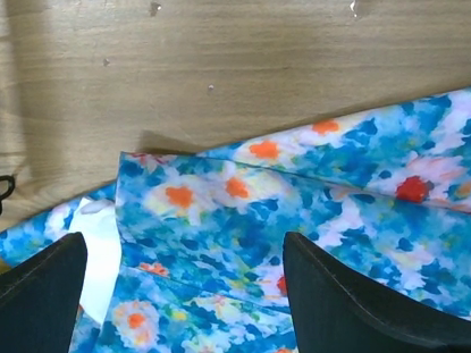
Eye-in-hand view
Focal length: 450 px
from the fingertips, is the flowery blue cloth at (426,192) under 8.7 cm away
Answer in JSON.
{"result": false}
